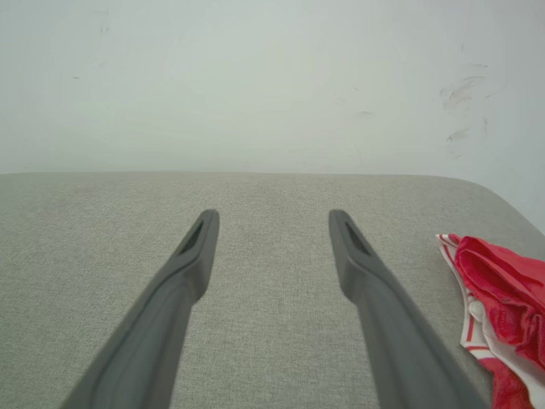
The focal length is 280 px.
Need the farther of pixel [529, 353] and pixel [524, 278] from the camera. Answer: pixel [524, 278]
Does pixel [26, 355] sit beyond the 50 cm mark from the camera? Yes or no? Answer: no
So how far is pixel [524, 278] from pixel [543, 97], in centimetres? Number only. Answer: 54.6
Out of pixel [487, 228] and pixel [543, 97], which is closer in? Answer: pixel [487, 228]
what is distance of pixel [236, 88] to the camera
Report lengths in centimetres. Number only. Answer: 59.7
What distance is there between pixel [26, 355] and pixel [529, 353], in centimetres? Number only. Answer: 39.9
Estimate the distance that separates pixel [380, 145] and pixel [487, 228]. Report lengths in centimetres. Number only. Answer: 31.7
